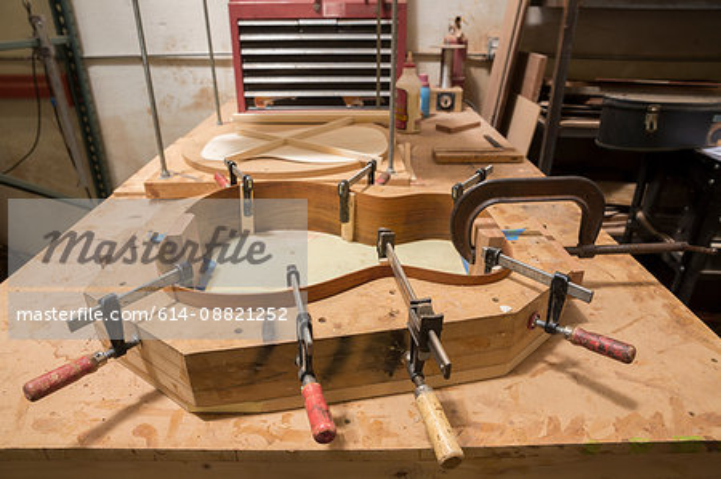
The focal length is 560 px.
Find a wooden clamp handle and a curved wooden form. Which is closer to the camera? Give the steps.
Wooden clamp handle: pixel (438, 428), depth ≈ 59.4 cm
Curved wooden form: pixel (351, 316), depth ≈ 73.8 cm
Compare the depths: 59.4 < 73.8
Closer: wooden clamp handle
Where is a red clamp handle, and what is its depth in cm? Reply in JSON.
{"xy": [60, 377], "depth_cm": 66.9}
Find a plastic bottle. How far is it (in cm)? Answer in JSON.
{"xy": [407, 98], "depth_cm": 165.8}
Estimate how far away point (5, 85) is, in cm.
222.9
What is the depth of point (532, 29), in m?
2.26
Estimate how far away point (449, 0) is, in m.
2.18
